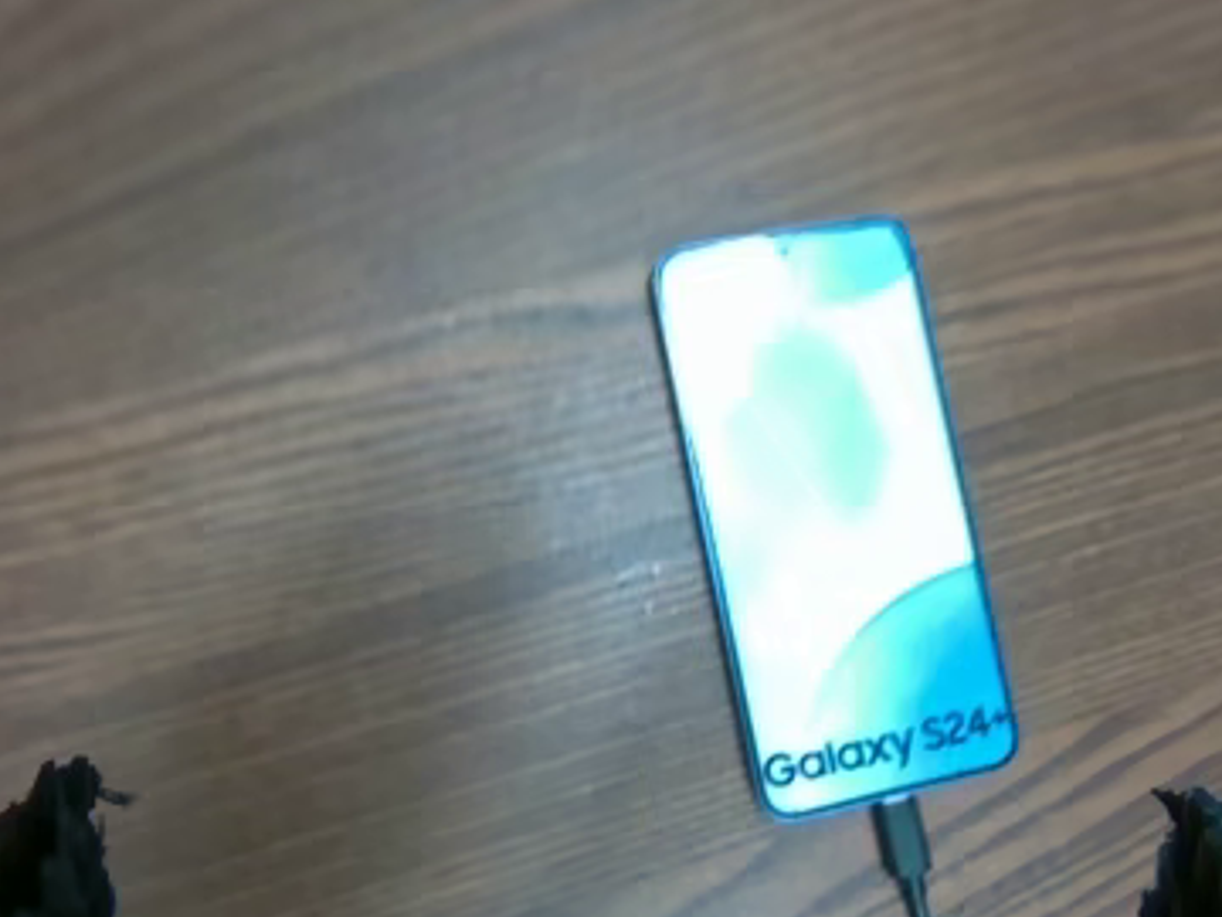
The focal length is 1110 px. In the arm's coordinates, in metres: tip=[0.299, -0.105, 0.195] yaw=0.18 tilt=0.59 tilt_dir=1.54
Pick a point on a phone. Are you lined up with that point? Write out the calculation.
Phone: pixel (836, 528)
Going straight down, the gripper lands at: (527, 679)
Error right in the image: about 0.084 m
Error up in the image: about 0.043 m
Image right, in the arm's axes = (cos(yaw), sin(yaw)) = (cos(0.18), sin(0.18)) = (0.984, 0.179)
Image up, in the arm's axes = (-sin(yaw), cos(yaw)) = (-0.179, 0.984)
Move = error right * image right + error up * image up = 0.084 * (0.984, 0.179) + 0.043 * (-0.179, 0.984) = (0.075, 0.057) m
Target = tip + move = (0.299, -0.105) + (0.075, 0.057) = (0.374, -0.048) m
Length of the move = sqrt(0.075^2 + 0.057^2) = 0.094 m
Lined up (within 0.02 m)? 0.094 >= 0.02, so no
